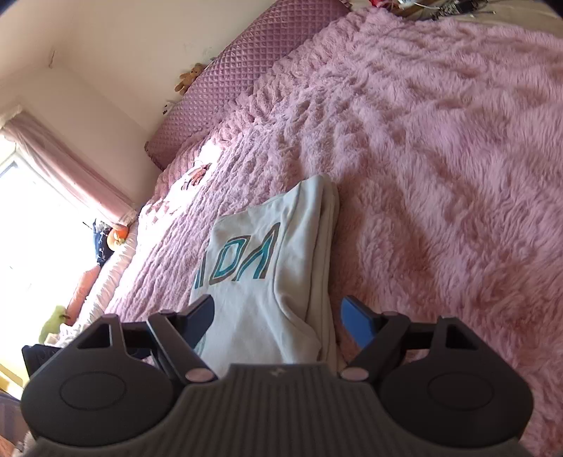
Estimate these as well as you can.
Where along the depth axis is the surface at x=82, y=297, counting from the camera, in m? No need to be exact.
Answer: 1.49 m or so.
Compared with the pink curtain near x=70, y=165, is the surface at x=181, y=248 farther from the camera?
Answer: no
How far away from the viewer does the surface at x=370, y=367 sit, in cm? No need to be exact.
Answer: Estimated at 6 cm.
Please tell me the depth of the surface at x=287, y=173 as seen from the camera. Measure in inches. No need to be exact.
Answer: The camera is 18 in from the surface at x=287, y=173.
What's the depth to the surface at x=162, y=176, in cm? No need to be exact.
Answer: The surface at x=162, y=176 sits about 176 cm away.
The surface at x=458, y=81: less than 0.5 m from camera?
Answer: yes
